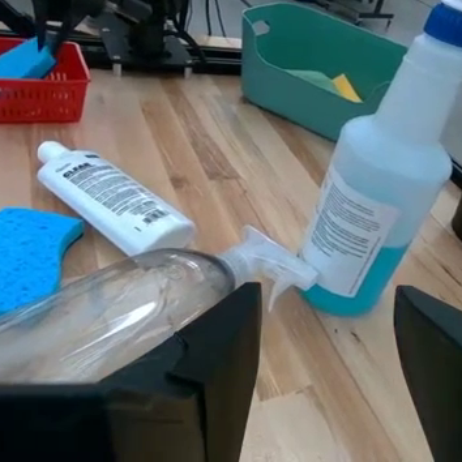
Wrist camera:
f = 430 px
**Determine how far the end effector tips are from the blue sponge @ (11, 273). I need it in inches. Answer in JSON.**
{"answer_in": 11.7}

